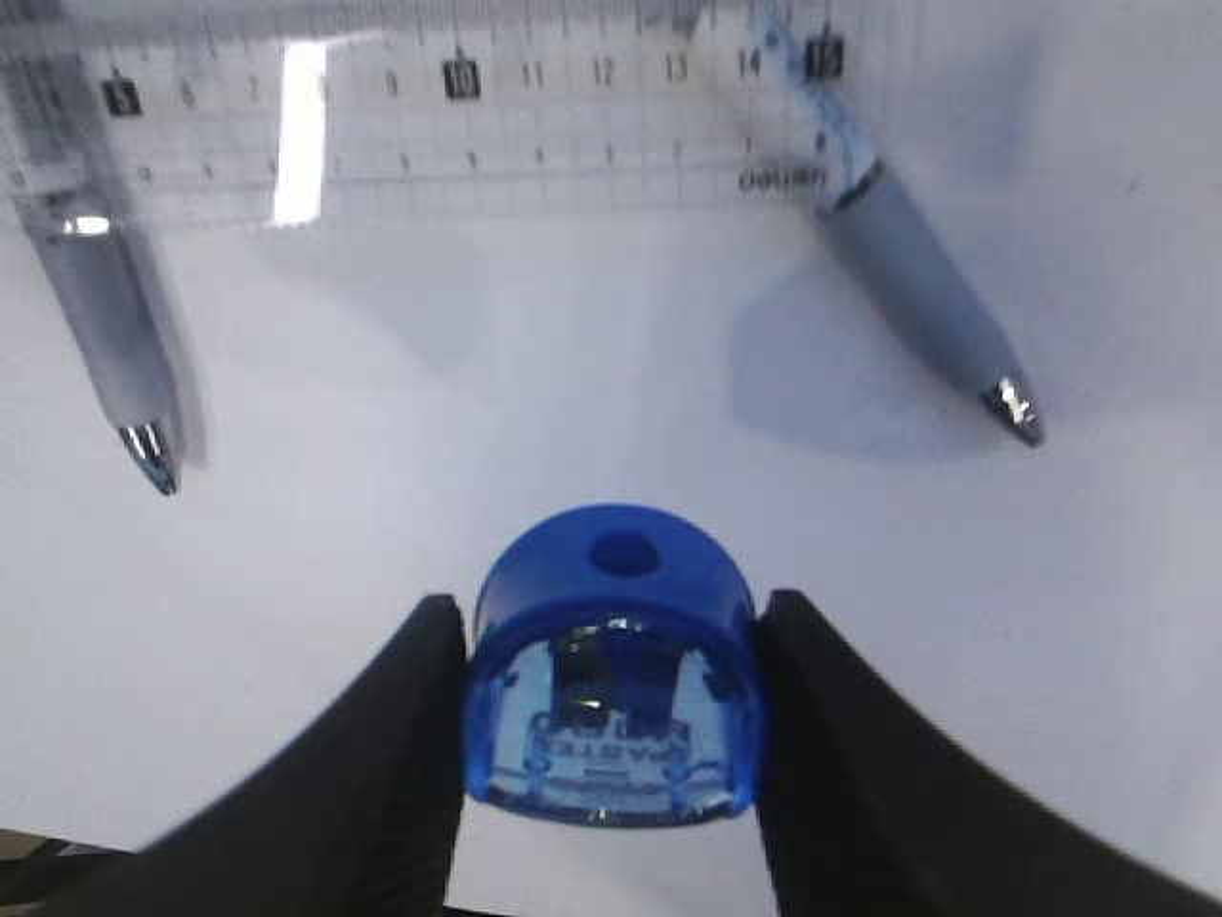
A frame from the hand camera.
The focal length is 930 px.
A gripper closing on the blue pencil sharpener needs an opening of about 3.2 cm.
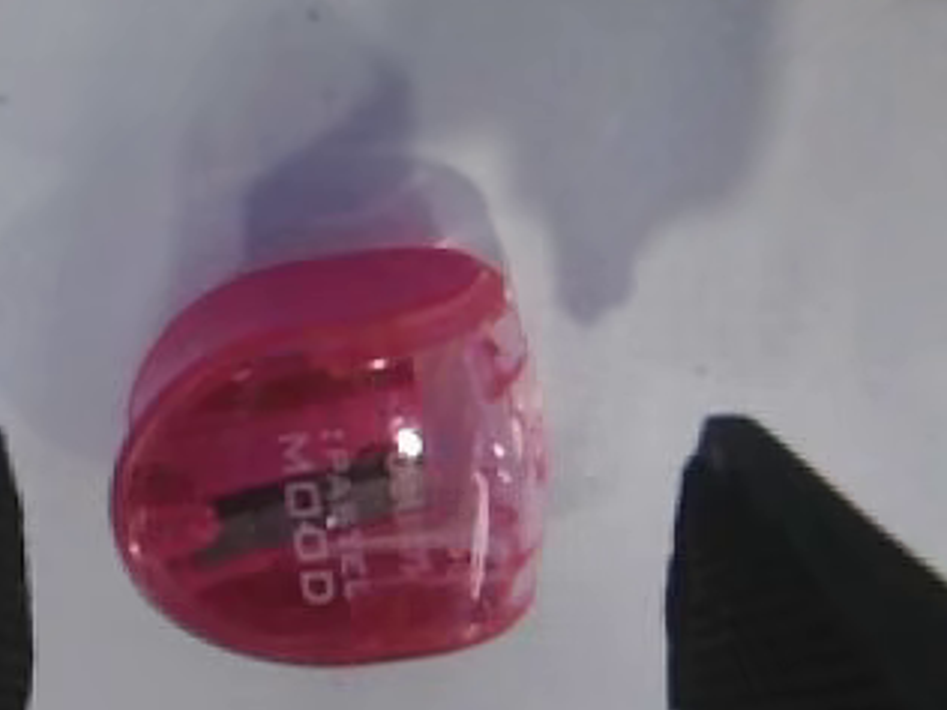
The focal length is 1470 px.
A gripper closing on the glossy pink translucent pencil sharpener needs an opening of about 4.0 cm.
